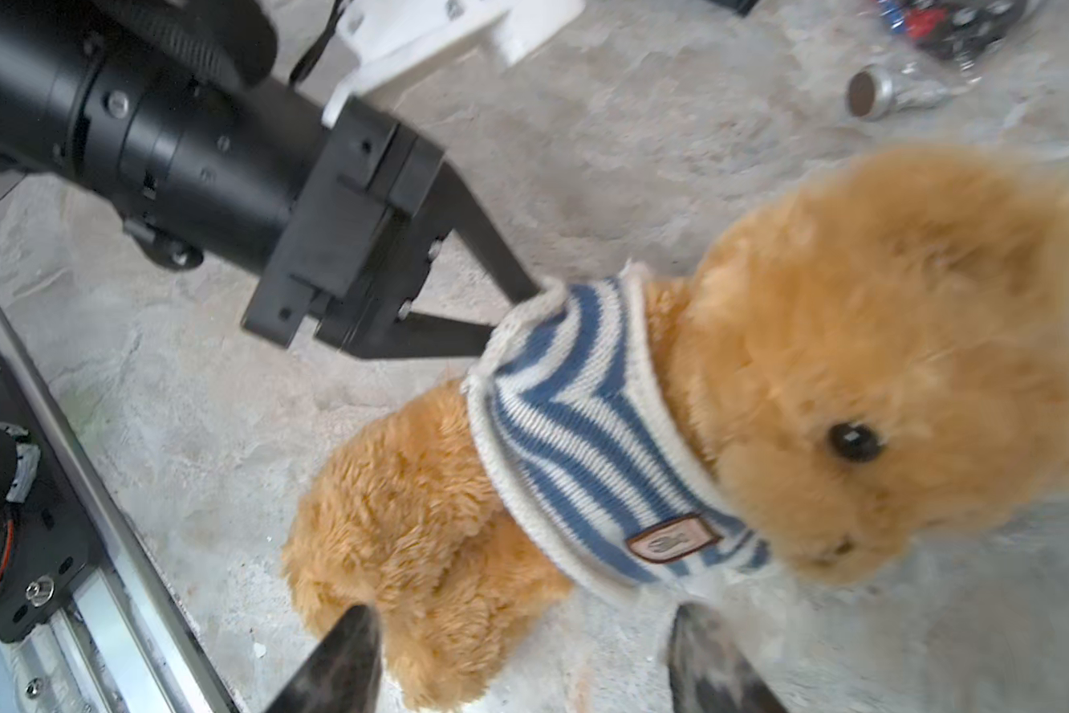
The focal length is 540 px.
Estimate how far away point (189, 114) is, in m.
0.14
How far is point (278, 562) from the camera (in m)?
0.32
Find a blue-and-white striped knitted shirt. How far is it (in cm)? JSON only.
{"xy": [603, 482], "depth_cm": 18.3}
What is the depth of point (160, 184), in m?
0.15
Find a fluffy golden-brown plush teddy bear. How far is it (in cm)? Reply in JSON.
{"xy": [806, 402], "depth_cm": 14.8}
